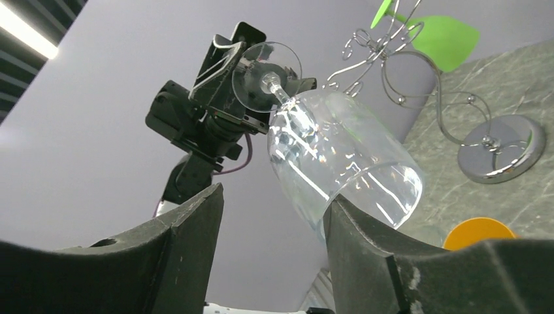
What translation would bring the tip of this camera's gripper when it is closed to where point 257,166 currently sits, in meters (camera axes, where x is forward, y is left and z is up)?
(0.608, 0.059, -0.010)

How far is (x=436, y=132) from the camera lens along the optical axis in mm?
729

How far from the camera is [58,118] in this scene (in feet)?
2.118

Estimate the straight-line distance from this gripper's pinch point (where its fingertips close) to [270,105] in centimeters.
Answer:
14.7

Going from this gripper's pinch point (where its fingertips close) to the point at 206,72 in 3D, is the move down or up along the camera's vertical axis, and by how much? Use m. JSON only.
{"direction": "up", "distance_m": 0.105}

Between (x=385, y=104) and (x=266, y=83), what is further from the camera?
(x=385, y=104)

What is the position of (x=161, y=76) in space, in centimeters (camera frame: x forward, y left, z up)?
(69.1, 29.6, 19.4)

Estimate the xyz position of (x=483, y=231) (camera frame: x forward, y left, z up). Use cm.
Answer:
(34.0, -24.4, -9.1)

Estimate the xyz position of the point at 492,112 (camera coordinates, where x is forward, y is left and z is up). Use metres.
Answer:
(0.612, -0.459, 0.095)

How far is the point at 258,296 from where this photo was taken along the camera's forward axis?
30.92 inches

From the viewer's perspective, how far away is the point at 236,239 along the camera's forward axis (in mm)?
756

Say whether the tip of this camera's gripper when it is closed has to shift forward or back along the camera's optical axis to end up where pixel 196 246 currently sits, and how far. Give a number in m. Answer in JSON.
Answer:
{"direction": "back", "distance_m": 0.050}

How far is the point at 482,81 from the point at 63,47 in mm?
991

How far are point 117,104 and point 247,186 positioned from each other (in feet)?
1.223

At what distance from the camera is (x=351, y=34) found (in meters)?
0.800

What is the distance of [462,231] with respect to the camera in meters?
0.349

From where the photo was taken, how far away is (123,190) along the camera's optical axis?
686 millimetres

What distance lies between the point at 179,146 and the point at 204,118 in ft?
0.171

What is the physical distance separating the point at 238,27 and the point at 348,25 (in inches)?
20.74

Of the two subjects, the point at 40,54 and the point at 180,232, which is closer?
the point at 180,232

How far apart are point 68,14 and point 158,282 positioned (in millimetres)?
3395

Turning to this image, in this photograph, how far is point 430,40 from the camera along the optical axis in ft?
1.601

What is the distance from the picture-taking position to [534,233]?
0.424 meters

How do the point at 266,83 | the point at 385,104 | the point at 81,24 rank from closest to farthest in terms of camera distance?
the point at 266,83
the point at 81,24
the point at 385,104

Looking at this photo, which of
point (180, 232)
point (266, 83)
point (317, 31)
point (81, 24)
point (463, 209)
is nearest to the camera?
point (180, 232)

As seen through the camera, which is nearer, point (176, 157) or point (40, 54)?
point (176, 157)

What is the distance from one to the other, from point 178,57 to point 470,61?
771 millimetres
